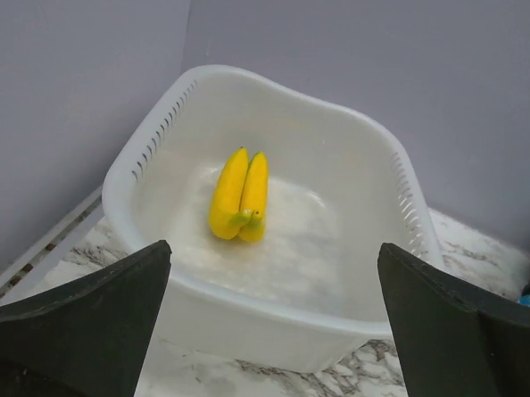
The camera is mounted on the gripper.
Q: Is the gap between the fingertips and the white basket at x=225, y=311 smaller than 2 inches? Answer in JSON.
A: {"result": false}
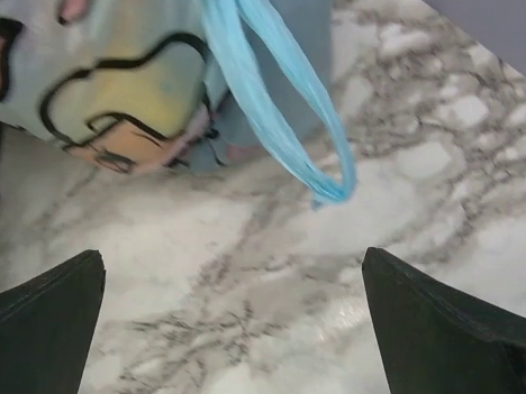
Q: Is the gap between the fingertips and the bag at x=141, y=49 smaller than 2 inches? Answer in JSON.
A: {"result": false}
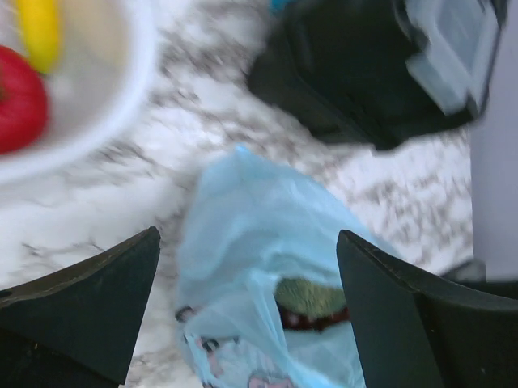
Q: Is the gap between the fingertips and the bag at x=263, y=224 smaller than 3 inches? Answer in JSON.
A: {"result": false}
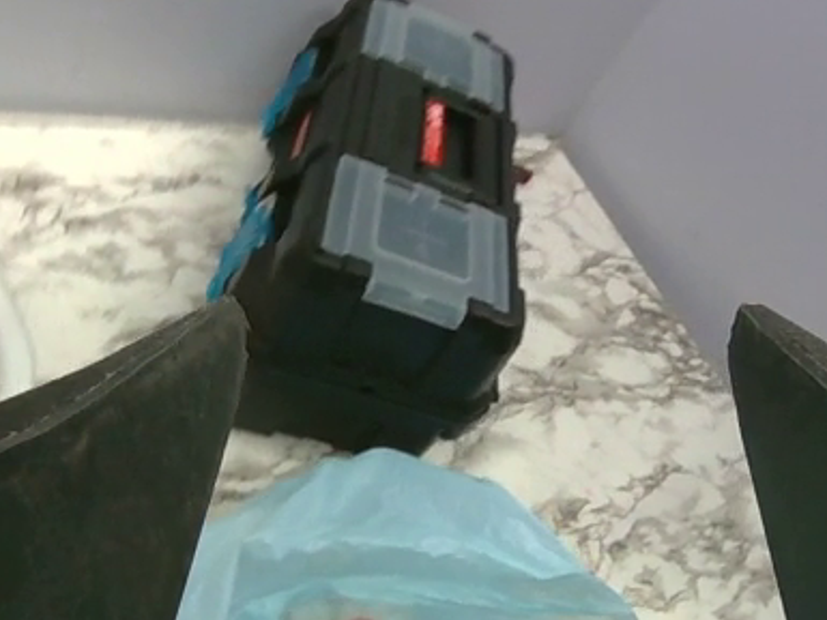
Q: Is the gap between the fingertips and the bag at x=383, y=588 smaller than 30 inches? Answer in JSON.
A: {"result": true}
